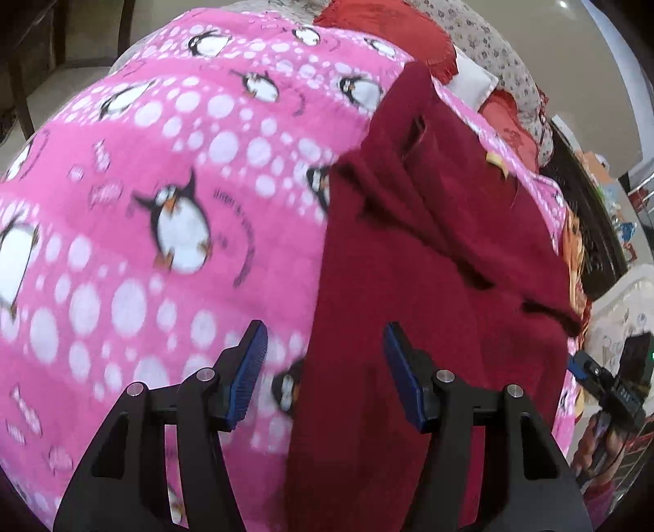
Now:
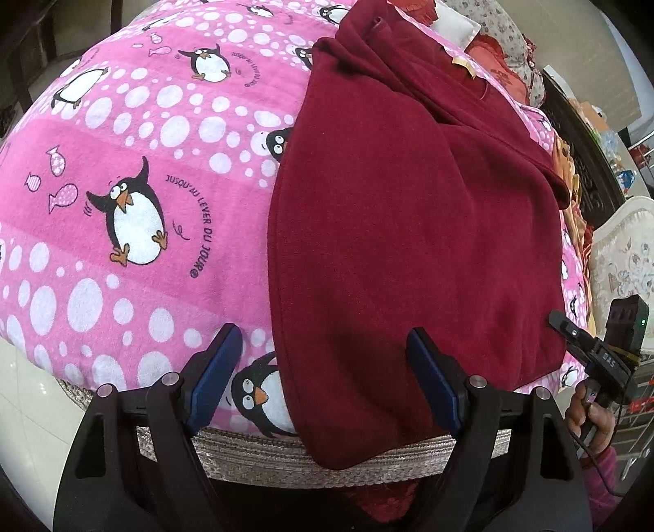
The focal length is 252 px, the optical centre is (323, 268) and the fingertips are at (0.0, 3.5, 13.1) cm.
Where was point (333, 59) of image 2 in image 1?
[358, 198]
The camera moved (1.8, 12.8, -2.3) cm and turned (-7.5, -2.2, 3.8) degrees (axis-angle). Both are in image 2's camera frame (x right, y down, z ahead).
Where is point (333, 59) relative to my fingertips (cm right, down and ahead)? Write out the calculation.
Match in image 1: (358, 198)
Lens distortion: too large to triangulate
Depth ≈ 17.7 cm
Right of the camera ≈ 0.9 cm
Down from the camera ≈ -19.6 cm
Offset = (right, down, depth) − fingertips = (0.9, -19.6, 17.7) − (0.0, 3.5, 13.1) = (0.9, -23.1, 4.6) cm
If I closed now, would that point be between the fingertips? no
